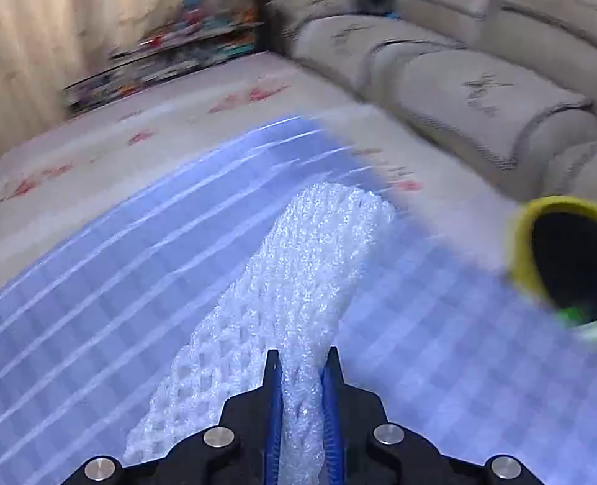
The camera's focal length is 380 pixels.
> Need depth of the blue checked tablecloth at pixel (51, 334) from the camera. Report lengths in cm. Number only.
22.2
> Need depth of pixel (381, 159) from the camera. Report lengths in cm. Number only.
125.8
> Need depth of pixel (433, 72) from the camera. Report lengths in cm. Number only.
119.4
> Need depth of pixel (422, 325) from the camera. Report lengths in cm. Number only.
22.2
